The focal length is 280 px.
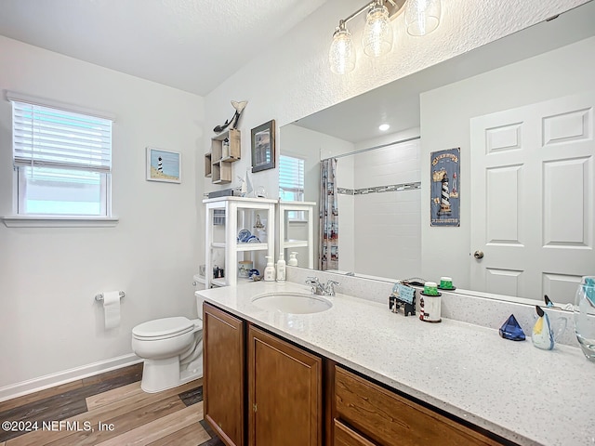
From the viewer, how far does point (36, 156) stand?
83.7 inches

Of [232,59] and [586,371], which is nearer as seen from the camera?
[586,371]

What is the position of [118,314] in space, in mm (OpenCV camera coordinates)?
(-1485, 760, 2365)

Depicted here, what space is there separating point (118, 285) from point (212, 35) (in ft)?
6.98

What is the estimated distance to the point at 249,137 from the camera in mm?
2314

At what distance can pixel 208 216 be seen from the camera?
2.09m

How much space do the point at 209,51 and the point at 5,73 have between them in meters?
1.44

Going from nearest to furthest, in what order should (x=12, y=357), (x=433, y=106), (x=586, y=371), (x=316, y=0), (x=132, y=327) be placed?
(x=586, y=371) < (x=433, y=106) < (x=316, y=0) < (x=12, y=357) < (x=132, y=327)

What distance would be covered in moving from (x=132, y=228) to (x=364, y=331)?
231 cm

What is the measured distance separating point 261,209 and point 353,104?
976 mm

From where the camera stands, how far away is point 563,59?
91cm

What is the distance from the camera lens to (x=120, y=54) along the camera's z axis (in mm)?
2201

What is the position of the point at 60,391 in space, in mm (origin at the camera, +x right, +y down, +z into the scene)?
(-1733, 1236, 2088)

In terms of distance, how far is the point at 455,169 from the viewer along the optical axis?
1.17m

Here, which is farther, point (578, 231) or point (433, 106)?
point (433, 106)

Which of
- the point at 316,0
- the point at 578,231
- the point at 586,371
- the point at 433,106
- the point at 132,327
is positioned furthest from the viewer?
the point at 132,327

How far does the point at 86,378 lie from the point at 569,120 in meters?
3.27

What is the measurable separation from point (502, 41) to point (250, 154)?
1.71 m

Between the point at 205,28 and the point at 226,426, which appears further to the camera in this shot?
the point at 205,28

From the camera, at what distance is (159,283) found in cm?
268

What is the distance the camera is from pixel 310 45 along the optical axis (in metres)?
1.78

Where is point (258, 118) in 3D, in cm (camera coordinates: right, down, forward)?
(-30, -81, 221)

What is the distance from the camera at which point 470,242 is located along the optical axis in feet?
3.67
